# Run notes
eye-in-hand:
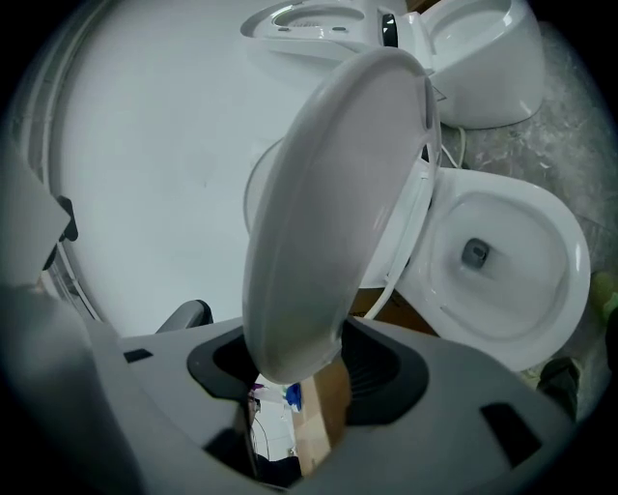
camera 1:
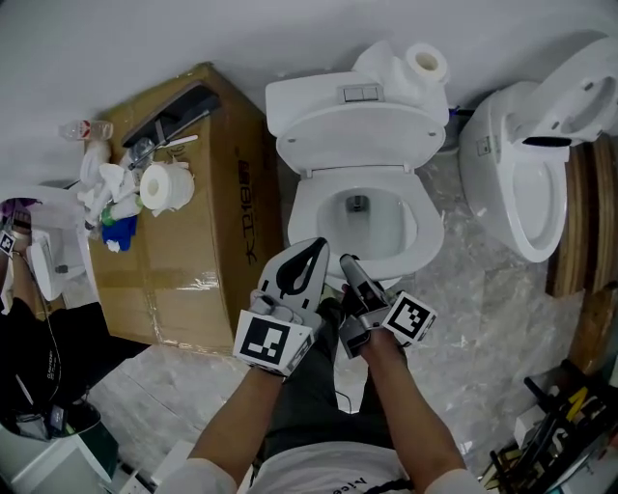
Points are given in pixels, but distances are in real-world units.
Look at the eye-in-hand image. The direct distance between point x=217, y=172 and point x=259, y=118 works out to 25.4 centimetres.
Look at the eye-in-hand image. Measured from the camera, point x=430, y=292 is 28.7 centimetres away.
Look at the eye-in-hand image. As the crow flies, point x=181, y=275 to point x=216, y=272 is 20.8 centimetres.
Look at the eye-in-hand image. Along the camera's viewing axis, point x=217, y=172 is 46.6 centimetres out.
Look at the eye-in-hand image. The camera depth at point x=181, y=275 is 59.3 centimetres.
